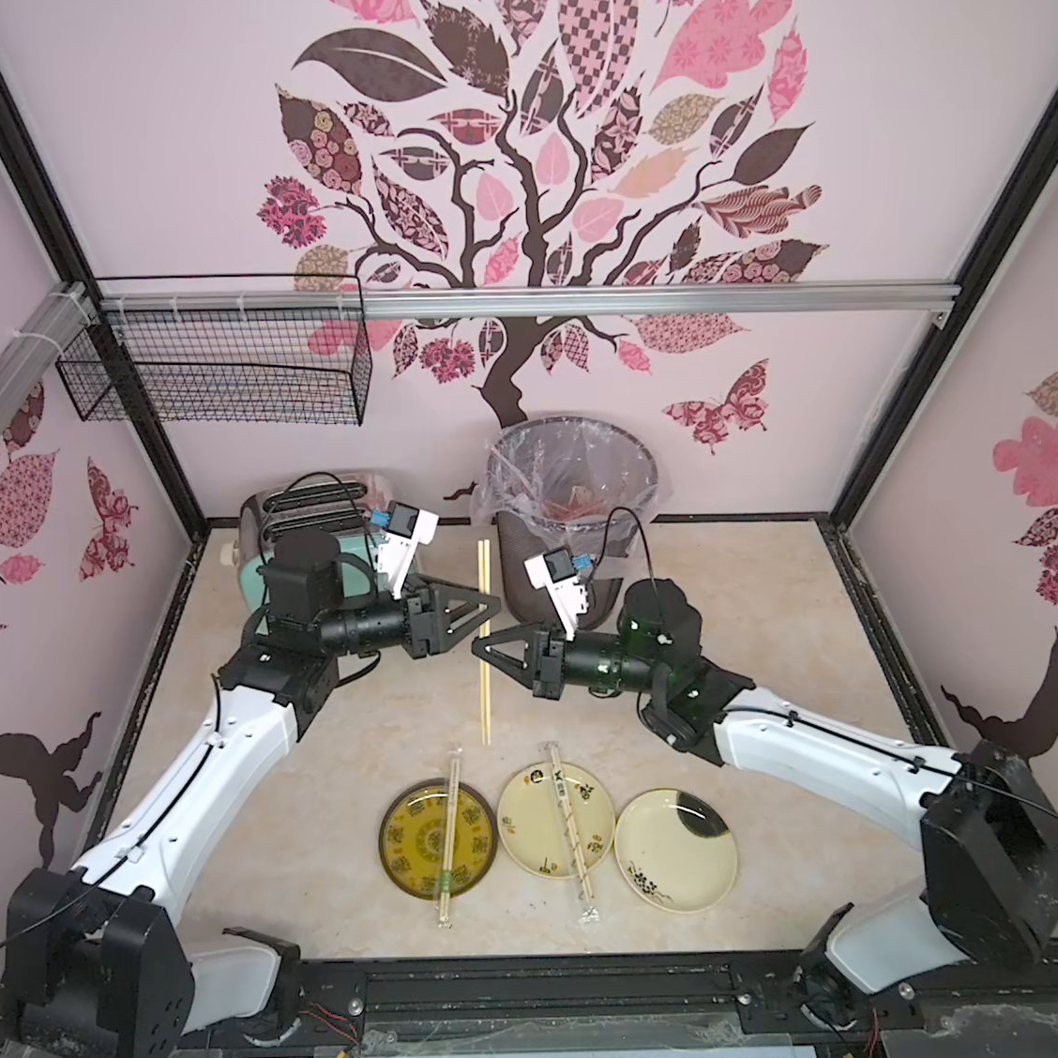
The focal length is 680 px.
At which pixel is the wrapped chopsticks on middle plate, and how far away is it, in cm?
(579, 848), 84.5 cm
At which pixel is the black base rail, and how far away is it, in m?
(333, 999), 0.751 m
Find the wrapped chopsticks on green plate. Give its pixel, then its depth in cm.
(456, 761), 91.7 cm
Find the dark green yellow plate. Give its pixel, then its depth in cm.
(410, 833), 87.5 cm
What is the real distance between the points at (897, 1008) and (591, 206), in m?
1.009
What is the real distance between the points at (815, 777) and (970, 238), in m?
0.812
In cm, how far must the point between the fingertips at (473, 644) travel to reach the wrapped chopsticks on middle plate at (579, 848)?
31.7
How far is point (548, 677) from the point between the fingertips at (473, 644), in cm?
10.0
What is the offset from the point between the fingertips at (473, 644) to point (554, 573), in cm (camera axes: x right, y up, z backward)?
8.3, 7.5, 4.7
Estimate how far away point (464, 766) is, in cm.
92.9
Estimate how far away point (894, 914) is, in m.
0.557
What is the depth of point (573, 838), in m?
0.856
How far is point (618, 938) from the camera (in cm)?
80.3
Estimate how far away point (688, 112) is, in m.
0.792
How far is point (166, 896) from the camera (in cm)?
42.8
